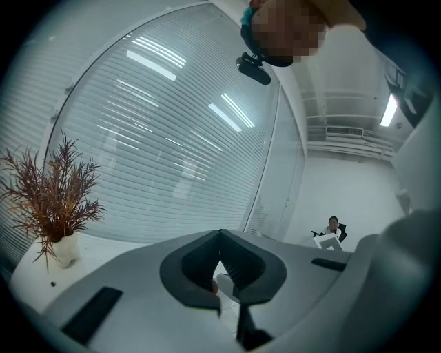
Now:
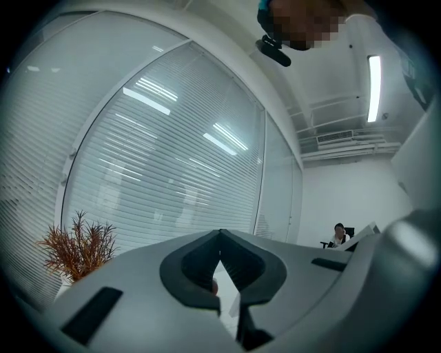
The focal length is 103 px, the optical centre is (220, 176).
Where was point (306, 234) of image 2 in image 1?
[299, 221]
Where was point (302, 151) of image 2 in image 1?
[309, 138]
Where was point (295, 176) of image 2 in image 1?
[298, 160]
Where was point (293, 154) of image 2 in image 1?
[301, 140]
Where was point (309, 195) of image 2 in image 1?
[308, 183]
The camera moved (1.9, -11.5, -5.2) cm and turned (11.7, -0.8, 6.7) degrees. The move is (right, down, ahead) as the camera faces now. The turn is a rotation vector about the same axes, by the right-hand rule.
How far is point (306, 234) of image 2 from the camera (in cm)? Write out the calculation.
In image 1: (299, 221)
Lens distortion: too large to triangulate
Depth by eye ≈ 155.5 cm
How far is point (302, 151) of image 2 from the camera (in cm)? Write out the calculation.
In image 1: (309, 138)
Lens distortion: too large to triangulate
Depth by eye ≈ 222.2 cm
